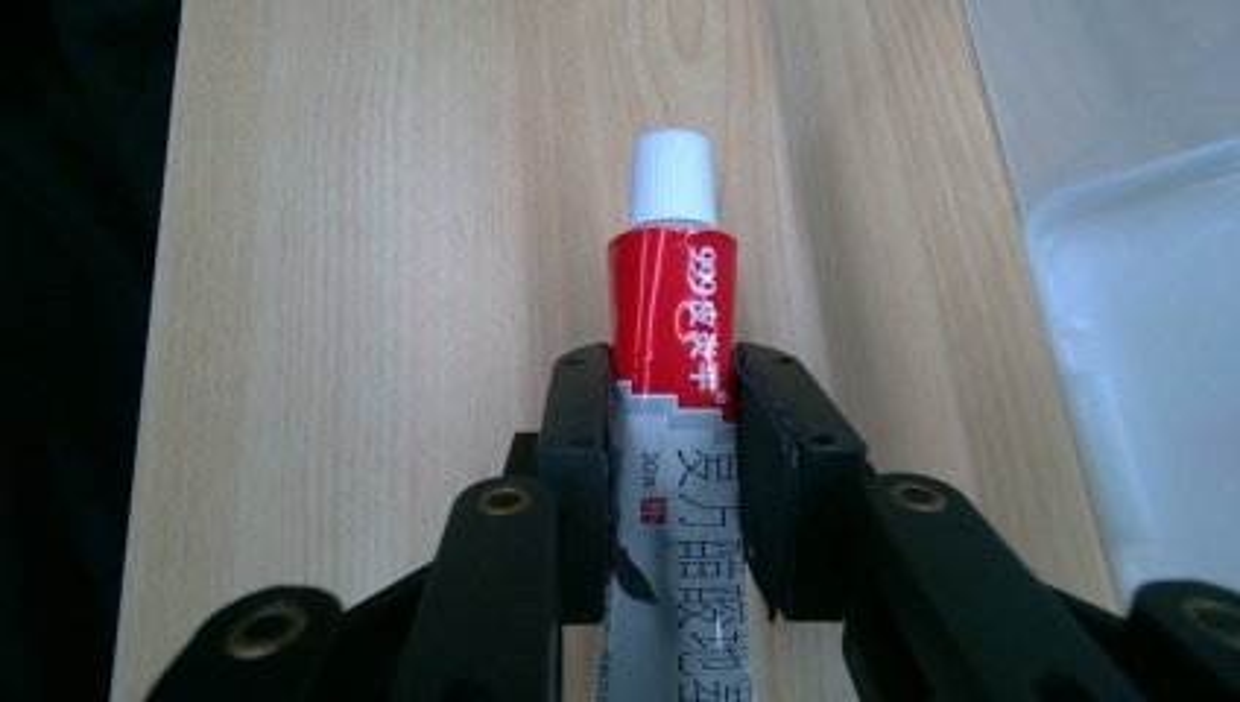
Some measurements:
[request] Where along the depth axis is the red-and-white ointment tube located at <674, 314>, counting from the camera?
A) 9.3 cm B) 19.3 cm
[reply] A) 9.3 cm
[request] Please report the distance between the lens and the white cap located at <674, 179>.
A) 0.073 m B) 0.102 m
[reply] B) 0.102 m
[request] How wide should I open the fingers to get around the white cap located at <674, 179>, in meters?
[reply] 0.013 m
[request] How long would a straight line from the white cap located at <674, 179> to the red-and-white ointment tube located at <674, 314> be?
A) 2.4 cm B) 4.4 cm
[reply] A) 2.4 cm
